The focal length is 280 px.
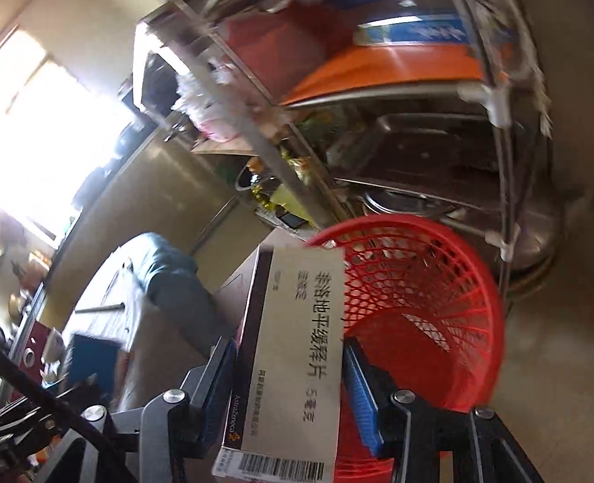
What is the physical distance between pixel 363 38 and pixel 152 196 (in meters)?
1.48

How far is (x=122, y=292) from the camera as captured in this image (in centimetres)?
42.3

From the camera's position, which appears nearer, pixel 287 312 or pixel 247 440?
pixel 247 440

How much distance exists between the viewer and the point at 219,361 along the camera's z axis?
3.57 inches

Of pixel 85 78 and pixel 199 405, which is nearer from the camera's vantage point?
pixel 199 405

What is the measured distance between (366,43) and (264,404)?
442 millimetres

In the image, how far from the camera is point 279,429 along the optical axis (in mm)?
85

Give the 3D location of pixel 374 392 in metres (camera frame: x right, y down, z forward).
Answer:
(0.024, 0.045, 0.074)

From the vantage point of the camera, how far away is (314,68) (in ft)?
1.46

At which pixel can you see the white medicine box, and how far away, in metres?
(289, 372), 0.100 metres

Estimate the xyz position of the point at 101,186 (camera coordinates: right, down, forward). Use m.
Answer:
(-1.117, -0.347, 1.313)

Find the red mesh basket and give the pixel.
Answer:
(439, 313)

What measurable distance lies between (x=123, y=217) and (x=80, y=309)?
0.93 meters

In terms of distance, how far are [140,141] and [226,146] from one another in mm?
1106

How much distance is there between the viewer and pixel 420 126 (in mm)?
450

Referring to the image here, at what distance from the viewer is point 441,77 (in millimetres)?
185

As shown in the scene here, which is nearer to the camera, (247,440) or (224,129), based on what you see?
(247,440)

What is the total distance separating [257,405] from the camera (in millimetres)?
91

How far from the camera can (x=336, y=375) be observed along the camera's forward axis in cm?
9.8
